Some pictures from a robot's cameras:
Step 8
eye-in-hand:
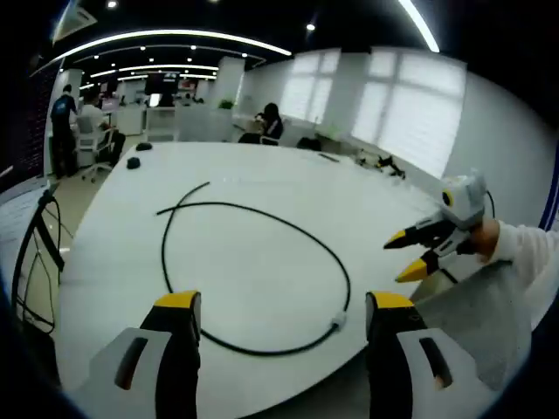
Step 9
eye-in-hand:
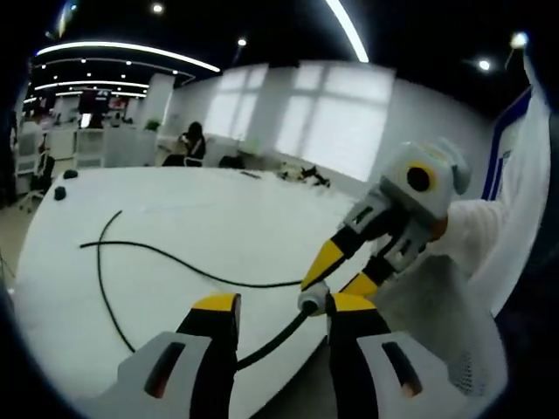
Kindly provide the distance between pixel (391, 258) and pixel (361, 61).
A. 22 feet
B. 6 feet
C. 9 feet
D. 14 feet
C.

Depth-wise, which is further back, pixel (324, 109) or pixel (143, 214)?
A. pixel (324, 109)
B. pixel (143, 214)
A.

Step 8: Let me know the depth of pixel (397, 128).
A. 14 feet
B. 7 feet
B.

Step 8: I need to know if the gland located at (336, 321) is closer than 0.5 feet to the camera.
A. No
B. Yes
A.

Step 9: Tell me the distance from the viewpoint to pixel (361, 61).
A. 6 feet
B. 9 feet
A.

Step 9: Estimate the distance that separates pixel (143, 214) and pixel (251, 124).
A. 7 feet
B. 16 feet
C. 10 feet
C.

